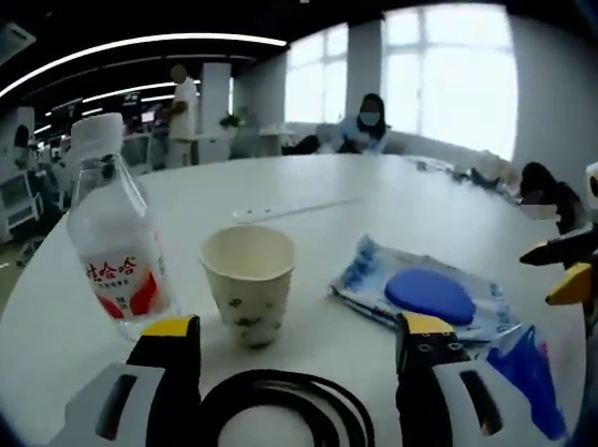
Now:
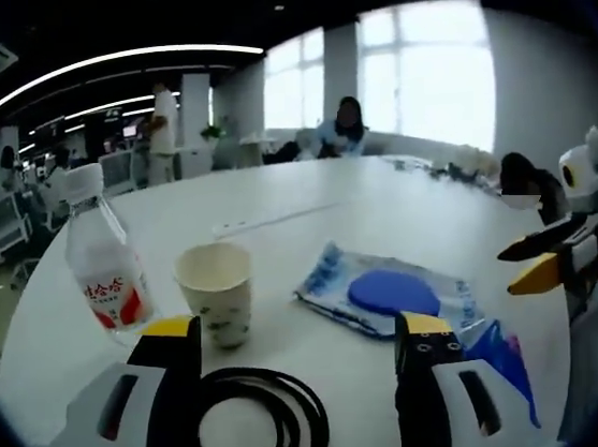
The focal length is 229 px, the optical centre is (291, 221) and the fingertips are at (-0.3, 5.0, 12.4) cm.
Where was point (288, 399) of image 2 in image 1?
[324, 406]
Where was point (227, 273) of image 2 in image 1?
[262, 261]
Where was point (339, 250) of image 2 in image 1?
[375, 245]
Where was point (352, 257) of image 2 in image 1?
[390, 253]
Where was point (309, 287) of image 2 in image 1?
[345, 281]
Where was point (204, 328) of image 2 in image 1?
[217, 326]
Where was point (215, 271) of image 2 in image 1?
[246, 258]
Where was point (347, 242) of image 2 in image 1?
[377, 238]
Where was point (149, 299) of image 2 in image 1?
[167, 287]
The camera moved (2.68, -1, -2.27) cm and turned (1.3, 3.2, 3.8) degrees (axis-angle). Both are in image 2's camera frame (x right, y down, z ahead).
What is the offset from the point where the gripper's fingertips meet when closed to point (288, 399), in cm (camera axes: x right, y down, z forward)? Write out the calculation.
Match in image 1: (324, 406)
Lens distortion: too large to triangulate
Depth by eye: about 13.6 cm
Right of the camera: about -0.3 cm
Down from the camera: about 13.7 cm
From the fingertips = (right, down, depth) - fingertips = (-0.3, 13.7, 13.6) - (-0.3, 5.0, 12.4) = (0.0, 8.7, 1.2) cm
Between the fingers? no
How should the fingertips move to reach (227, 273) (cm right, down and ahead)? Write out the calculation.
Match in image 1: (262, 261)
Lens distortion: too large to triangulate
Depth by eye: about 20.0 cm
Right of the camera: about -5.9 cm
Down from the camera: about 4.8 cm
From the fingertips = (right, down, depth) - fingertips = (-5.9, 4.8, 20.0) - (-0.3, 5.0, 12.4) = (-5.6, -0.2, 7.6) cm
Between the fingers? no
